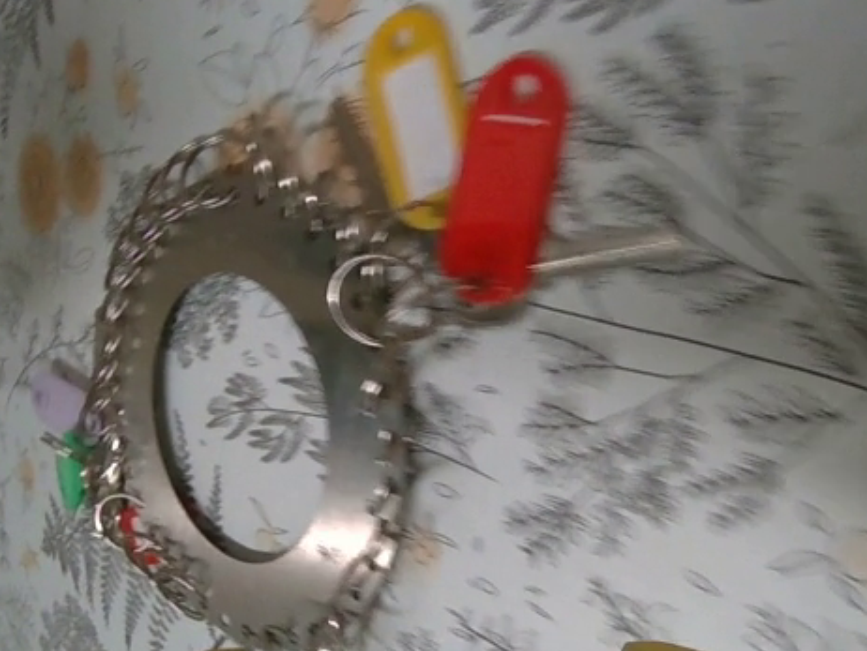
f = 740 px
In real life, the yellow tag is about 50 mm long.
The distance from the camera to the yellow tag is 164 mm.
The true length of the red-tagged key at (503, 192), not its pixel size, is 51 mm.
